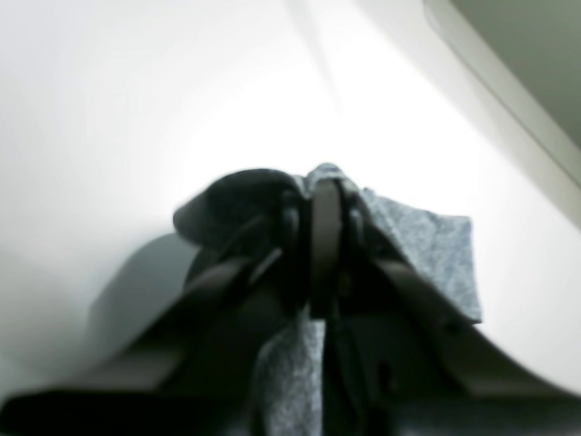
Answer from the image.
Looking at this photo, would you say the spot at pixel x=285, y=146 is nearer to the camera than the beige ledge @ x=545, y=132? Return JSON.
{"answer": true}
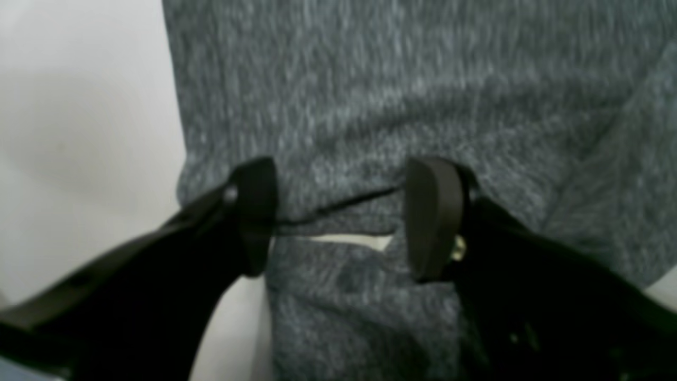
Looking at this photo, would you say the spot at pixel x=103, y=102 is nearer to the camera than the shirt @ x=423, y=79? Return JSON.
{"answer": false}
